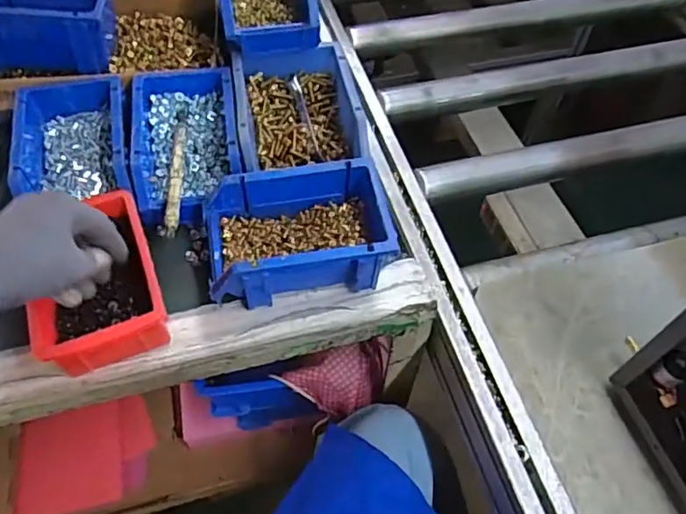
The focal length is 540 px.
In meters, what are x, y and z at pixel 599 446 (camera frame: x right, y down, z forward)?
(0.216, 0.160, 0.458)

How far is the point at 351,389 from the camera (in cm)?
61.7

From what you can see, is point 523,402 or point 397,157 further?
point 397,157

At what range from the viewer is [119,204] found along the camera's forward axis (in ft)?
1.612

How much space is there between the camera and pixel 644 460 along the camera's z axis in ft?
1.477

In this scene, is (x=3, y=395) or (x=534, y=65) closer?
(x=3, y=395)

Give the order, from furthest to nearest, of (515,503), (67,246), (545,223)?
(545,223) > (515,503) > (67,246)

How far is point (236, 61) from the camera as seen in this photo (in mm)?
577

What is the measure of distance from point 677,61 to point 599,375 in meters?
0.569

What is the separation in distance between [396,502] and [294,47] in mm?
478

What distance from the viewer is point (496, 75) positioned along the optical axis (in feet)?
2.488

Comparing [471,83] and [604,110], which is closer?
[471,83]

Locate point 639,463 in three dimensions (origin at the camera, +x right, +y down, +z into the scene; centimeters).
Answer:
(24.5, 17.1, 45.0)

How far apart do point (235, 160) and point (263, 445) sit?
17.86 inches

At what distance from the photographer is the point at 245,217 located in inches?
20.36

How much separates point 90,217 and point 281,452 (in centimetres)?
50.7

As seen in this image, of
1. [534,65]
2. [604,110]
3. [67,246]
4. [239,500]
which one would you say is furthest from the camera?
[604,110]

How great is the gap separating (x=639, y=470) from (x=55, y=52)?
0.720 m

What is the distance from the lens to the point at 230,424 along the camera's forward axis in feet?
2.558

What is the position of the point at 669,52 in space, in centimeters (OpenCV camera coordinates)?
(47.7, -29.9, 79.5)

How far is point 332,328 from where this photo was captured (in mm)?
484

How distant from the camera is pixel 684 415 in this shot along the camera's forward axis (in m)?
0.444

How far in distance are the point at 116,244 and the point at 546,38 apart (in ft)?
3.821
